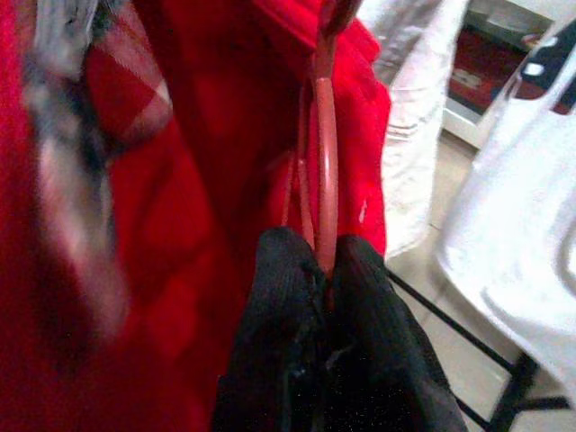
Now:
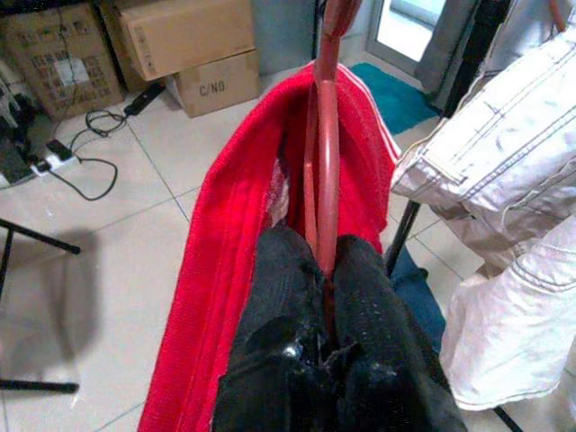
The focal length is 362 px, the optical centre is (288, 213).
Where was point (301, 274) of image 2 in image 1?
on the gripper
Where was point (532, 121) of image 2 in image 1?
out of view
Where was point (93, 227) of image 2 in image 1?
out of view
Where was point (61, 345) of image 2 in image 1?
out of view
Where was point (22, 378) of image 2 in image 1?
out of view
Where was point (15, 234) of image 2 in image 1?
out of view
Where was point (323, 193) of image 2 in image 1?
moved
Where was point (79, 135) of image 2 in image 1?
out of view
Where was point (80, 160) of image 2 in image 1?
out of view
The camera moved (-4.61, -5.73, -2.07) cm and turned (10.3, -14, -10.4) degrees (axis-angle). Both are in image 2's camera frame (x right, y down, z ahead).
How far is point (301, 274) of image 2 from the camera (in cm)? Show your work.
Same point in image 1: it moves with the camera, so can't triangulate
Depth by eye ≈ 7.1 cm
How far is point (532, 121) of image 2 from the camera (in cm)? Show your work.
Same point in image 1: out of view, so can't triangulate
Depth by eye ≈ 30.4 cm
